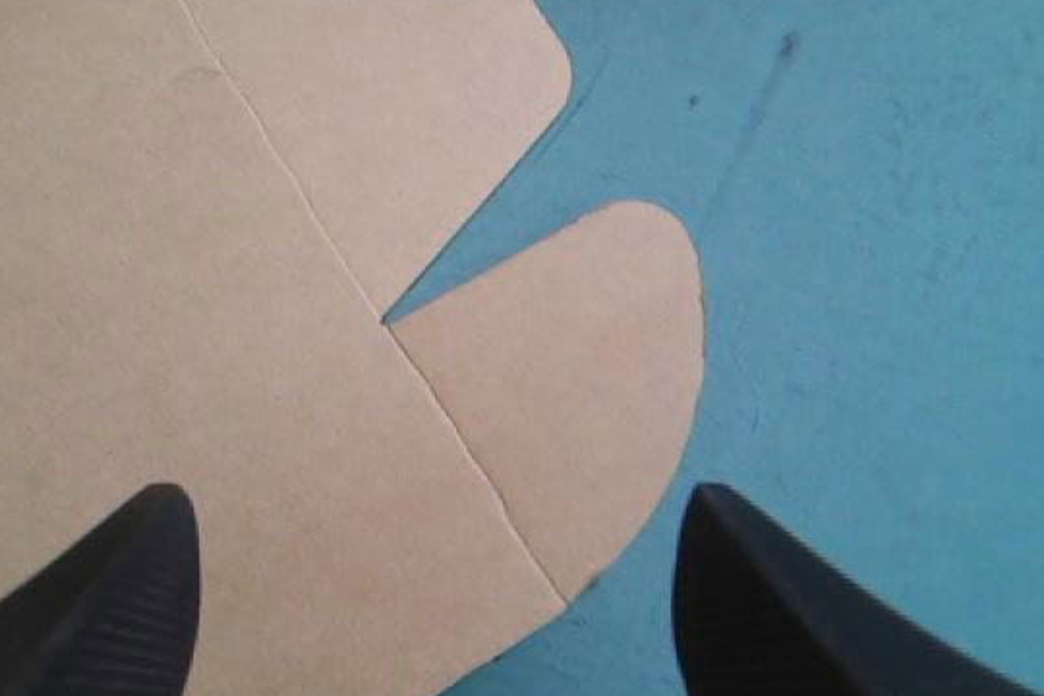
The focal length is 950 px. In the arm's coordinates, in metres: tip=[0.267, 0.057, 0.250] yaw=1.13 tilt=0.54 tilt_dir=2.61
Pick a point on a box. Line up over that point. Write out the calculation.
Box: at (97, 231)
Where the gripper would land: (392, 507)
Error right in the picture ≈ -0.094 m
Error up in the picture ≈ 0.083 m
Picture right, in the arm's axes = (cos(yaw), sin(yaw)) = (cos(1.13), sin(1.13)) = (0.427, 0.904)
Picture up, in the arm's axes = (-sin(yaw), cos(yaw)) = (-0.904, 0.427)
Move = error right · picture right + error up · picture up = -0.094 · (0.427, 0.904) + 0.083 · (-0.904, 0.427) = (-0.115, -0.050) m
Goal = tip + move = (0.267, 0.057) + (-0.115, -0.050) = (0.152, 0.007) m
Distance to move = √((-0.115)² + (-0.050)²) = 0.125 m
Already lined up (within 0.02 m)? 0.125 ≥ 0.02, so no
